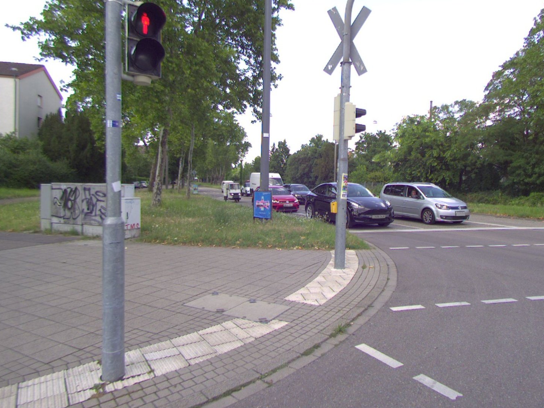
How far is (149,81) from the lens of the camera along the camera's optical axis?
3304 millimetres

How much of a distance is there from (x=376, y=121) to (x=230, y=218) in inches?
1173

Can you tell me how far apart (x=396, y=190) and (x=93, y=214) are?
12.1m

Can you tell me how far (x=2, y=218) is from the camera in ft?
44.4

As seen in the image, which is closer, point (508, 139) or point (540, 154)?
point (540, 154)

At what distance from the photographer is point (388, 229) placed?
1259 cm

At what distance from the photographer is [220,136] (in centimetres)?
4409

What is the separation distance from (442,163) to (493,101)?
8.39 metres

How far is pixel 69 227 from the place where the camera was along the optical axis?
11.1 meters

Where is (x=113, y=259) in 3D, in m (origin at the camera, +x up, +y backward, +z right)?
(-1.06, -7.67, -3.11)

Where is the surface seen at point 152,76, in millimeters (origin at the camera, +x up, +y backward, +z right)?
(1020, -3146, -988)

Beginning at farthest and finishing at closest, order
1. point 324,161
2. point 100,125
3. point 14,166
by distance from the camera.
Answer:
point 324,161
point 100,125
point 14,166

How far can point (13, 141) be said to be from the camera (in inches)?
1610

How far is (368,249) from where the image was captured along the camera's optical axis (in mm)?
8784

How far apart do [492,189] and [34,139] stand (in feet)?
154

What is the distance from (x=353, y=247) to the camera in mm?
9006

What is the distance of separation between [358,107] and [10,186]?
37.8 meters

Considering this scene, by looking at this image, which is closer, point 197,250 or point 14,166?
point 197,250

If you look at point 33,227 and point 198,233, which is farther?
point 33,227

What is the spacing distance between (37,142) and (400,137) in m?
38.9

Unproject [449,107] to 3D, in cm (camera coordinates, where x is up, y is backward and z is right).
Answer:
(930, -3635, 1788)

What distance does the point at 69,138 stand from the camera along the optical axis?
4625 centimetres

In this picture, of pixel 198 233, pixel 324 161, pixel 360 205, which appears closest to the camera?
pixel 198 233
